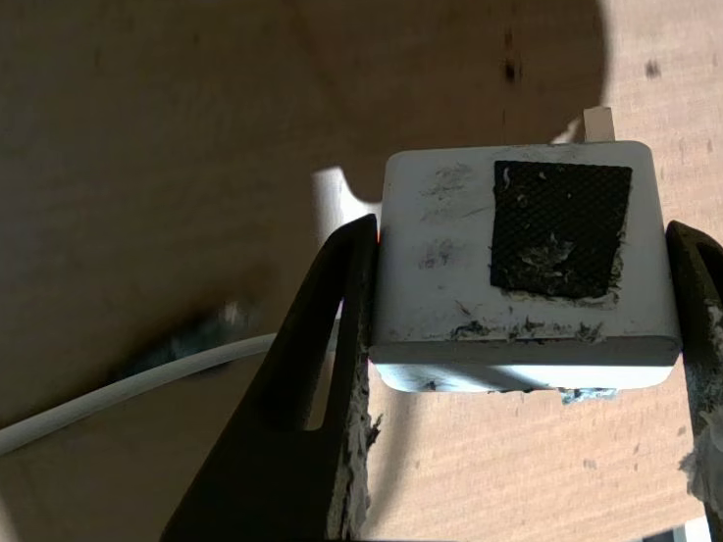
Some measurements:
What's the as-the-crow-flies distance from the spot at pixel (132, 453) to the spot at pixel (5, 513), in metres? 0.047
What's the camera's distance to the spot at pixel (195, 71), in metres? 0.180
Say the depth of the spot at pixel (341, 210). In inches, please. 7.9
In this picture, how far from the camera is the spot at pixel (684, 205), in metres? 0.212
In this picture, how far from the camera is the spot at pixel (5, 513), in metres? 0.236
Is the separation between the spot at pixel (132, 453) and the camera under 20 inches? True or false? True.
